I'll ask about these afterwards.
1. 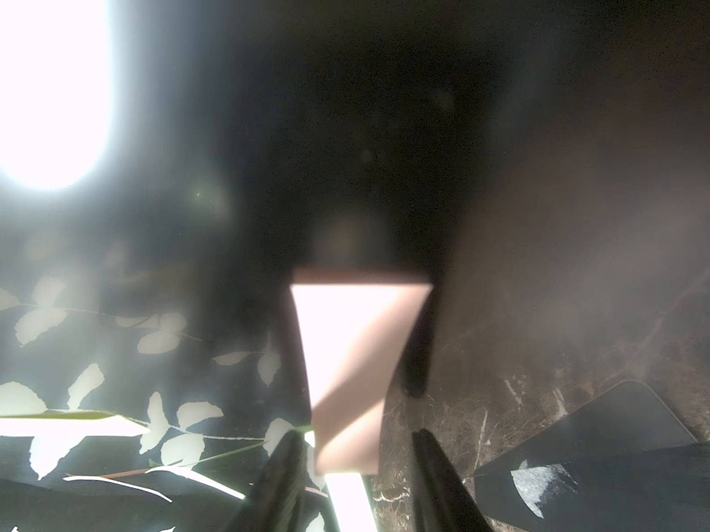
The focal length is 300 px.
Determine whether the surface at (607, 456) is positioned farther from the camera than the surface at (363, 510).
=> yes
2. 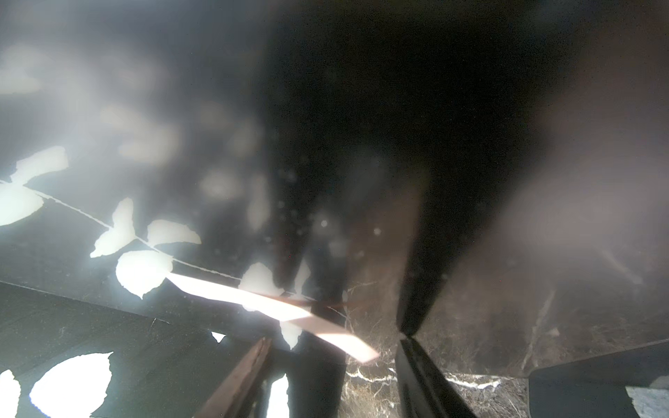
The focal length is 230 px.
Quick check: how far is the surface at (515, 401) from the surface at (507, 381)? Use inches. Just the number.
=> 0.7
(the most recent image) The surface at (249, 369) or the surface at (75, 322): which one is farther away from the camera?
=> surface at (75, 322)
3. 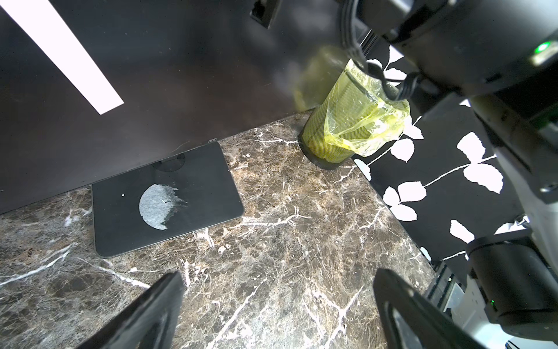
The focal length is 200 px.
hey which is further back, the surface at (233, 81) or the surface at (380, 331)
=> surface at (380, 331)
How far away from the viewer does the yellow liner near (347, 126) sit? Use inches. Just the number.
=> 20.4
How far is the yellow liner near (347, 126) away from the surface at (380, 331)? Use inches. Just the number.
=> 17.9
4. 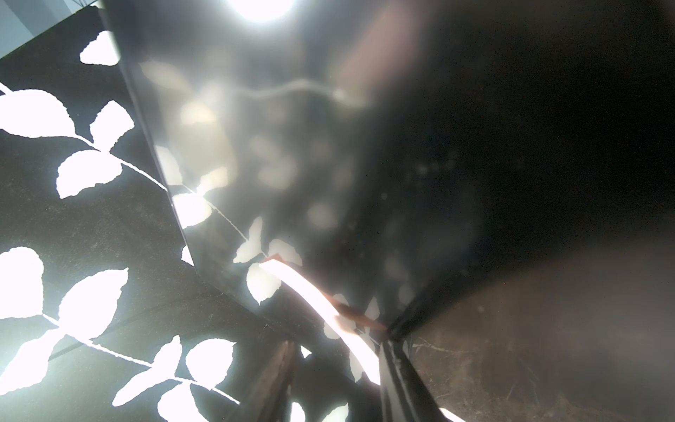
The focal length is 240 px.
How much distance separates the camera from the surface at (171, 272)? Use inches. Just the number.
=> 17.0
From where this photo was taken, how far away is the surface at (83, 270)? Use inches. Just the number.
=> 15.2
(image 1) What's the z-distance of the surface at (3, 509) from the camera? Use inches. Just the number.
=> 17.7
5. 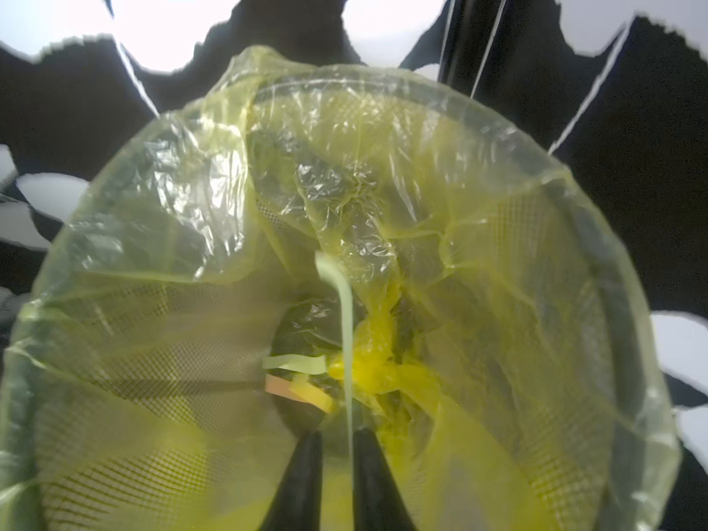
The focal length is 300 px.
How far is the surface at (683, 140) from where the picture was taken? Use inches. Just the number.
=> 7.3
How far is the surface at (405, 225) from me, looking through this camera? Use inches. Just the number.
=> 8.2
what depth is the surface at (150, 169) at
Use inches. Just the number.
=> 5.7
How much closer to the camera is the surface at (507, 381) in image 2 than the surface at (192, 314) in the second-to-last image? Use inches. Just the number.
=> 7.0
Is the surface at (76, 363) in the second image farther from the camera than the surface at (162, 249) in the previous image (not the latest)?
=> no
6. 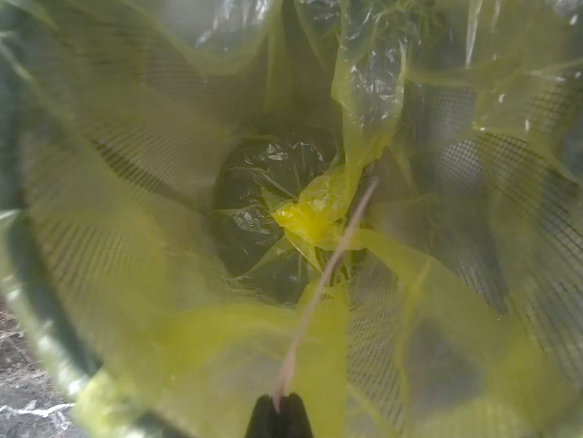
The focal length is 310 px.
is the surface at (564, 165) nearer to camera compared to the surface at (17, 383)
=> yes
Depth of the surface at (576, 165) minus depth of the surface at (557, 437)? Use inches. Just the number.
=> 1.4
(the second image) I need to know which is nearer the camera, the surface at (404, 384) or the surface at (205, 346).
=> surface at (404, 384)
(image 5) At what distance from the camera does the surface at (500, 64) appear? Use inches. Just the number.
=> 11.6
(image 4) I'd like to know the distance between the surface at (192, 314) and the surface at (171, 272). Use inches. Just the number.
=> 3.2
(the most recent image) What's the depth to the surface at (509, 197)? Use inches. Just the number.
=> 6.5
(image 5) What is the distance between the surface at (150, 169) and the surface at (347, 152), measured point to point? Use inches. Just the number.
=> 4.1
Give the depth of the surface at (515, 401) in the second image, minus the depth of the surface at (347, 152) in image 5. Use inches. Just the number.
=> 2.7
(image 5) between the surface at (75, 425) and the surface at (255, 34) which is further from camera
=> surface at (255, 34)
